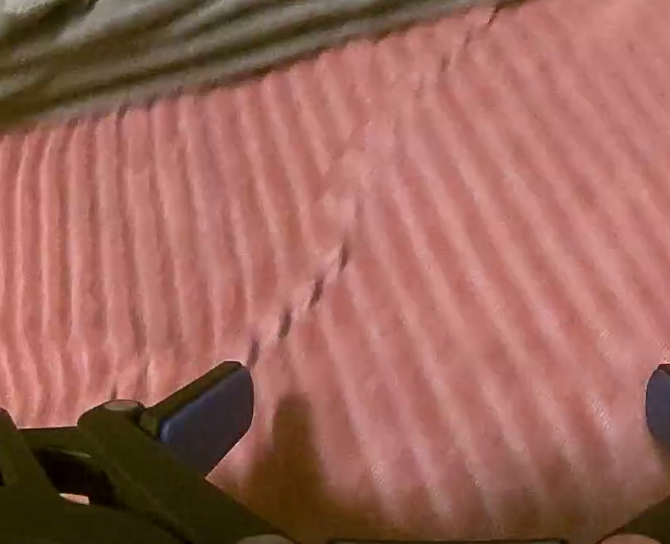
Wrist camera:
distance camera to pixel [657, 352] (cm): 15.5
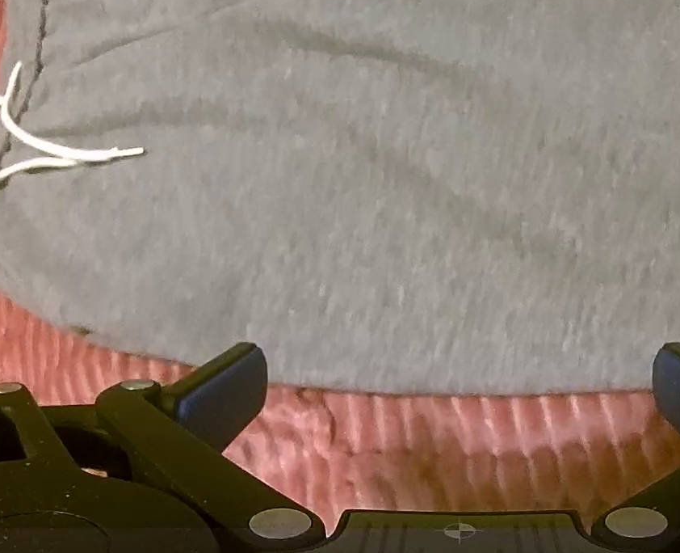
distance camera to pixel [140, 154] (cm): 34.3
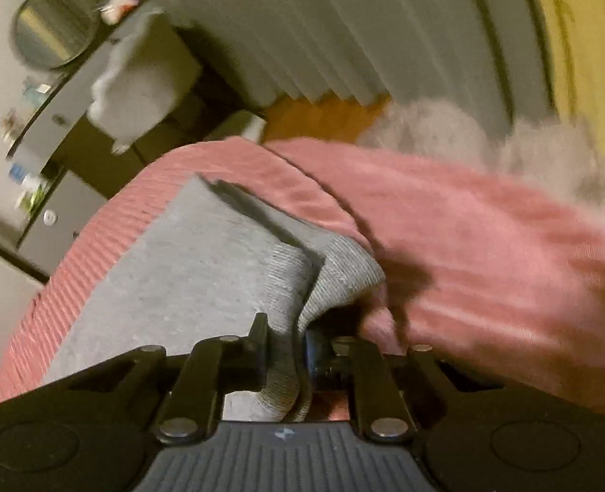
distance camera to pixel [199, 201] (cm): 26.5
